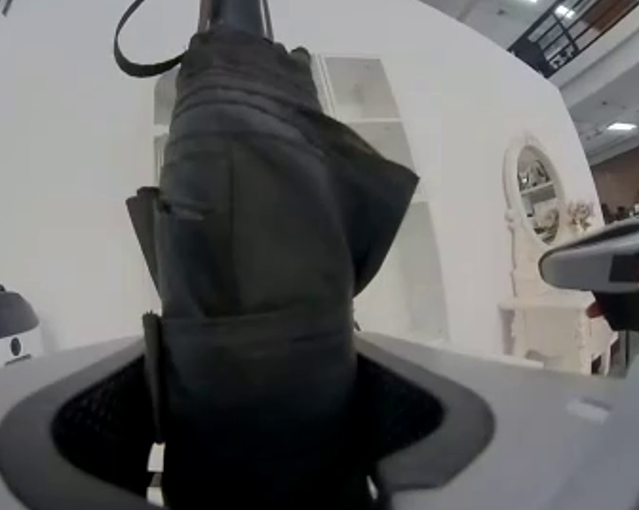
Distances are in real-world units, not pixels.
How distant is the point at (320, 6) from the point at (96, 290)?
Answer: 182.9cm
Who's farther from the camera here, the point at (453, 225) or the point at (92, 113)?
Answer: The point at (453, 225)
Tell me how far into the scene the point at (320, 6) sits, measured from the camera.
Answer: 125.4cm
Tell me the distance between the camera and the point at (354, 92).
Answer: 124.3cm
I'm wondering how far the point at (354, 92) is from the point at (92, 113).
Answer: 124.3cm
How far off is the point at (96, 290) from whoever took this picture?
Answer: 89.9cm
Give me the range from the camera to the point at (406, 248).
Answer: 119.3cm
